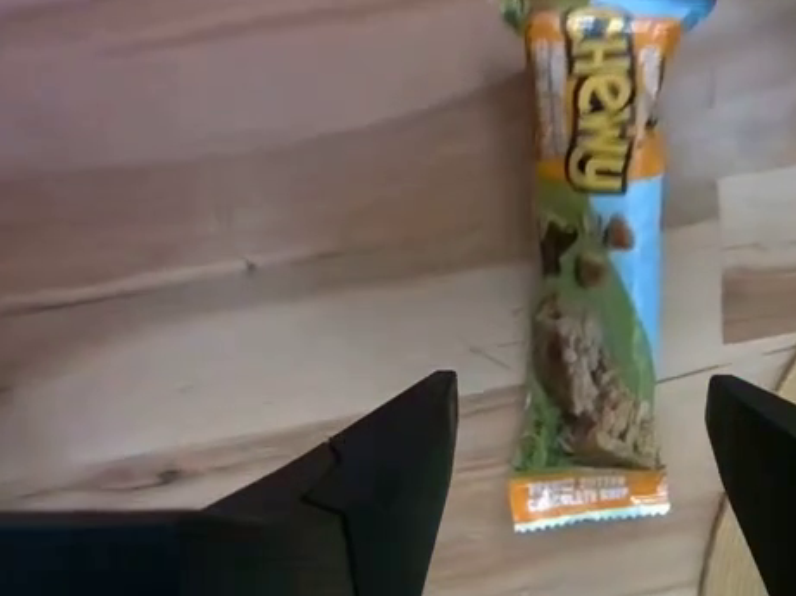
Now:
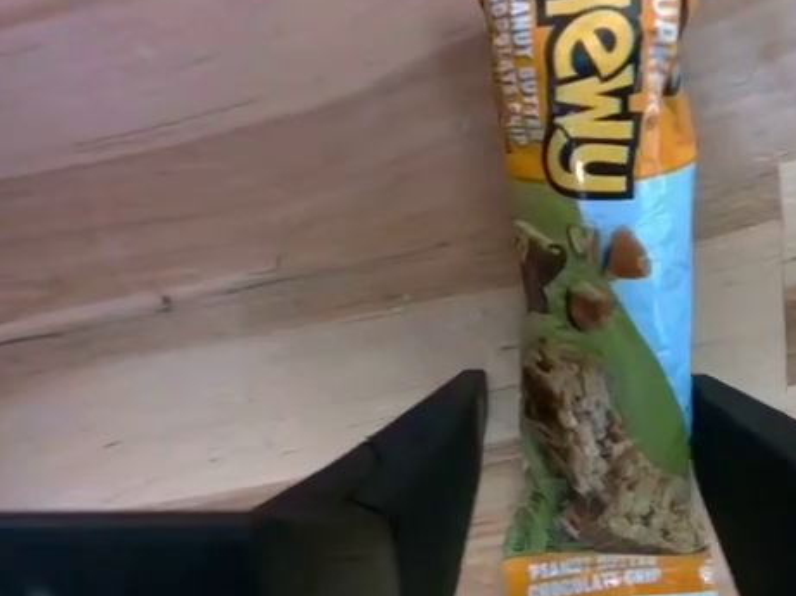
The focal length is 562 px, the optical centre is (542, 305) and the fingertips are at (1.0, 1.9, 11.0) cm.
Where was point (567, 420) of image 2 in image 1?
[569, 356]
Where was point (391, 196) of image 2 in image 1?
[434, 193]
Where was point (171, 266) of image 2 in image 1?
[256, 240]
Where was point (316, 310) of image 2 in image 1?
[369, 279]
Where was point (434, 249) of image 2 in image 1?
[464, 234]
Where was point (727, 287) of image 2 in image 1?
[681, 267]
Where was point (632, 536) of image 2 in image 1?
[612, 448]
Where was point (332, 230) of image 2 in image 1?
[385, 216]
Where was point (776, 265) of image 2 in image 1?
[716, 251]
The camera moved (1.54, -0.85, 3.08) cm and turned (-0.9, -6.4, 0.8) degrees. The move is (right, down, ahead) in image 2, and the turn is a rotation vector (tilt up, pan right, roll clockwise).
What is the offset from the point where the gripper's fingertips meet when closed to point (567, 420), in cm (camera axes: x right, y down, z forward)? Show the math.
In image 1: (569, 356)
Lens distortion: small
Without the rotation = (569, 356) rotated by (0.9, 6.4, -0.8) degrees = (633, 347)
Shift in y = 347 - 420 = -73 px
Pixels from centre = 347 - 305 = 42 px
Depth = (focal length · move down - pixels from centre · move ahead) / shift = (562 · (-0.85) - 42 · 3.08) / (-73) = (-477.7 - 129.36) / (-73) = -607.06 / (-73) = 8.3 cm
Right of the camera = (x - centre x) · depth / focal length = (567 - 542) · 8.3 / 562 = 0.4 cm
Down from the camera = (y - centre y) · depth / focal length = (420 - 305) · 8.3 / 562 = 1.7 cm
From the fingertips = (right, down, depth) - fingertips = (0.4, 1.7, 8.3) - (1.0, 1.9, 11.0) = (-0.6, -0.2, -2.7) cm
Would the fingertips close on that exact spot? maybe
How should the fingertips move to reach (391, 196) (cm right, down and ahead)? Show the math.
In image 1: (434, 193)
Lens distortion: small
Without the rotation = (434, 193) rotated by (0.9, 6.4, -0.8) degrees = (496, 187)
Shift in x = 496 - 391 = 105 px
Pixels from centre = 496 - 542 = -46 px
Depth = (focal length · move right - pixels from centre · move ahead) / shift = (562 · 1.54 - (-46) · 3.08) / 105 = (865.48 - (-141.68)) / 105 = 1007.16 / 105 = 9.6 cm
Right of the camera = (x - centre x) · depth / focal length = (391 - 542) · 9.6 / 562 = -2.6 cm
Down from the camera = (y - centre y) · depth / focal length = (196 - 305) · 9.6 / 562 = -1.9 cm
From the fingertips = (right, down, depth) - fingertips = (-2.6, -1.9, 9.6) - (1.0, 1.9, 11.0) = (-3.6, -3.8, -1.4) cm
Would the fingertips close on that exact spot? no
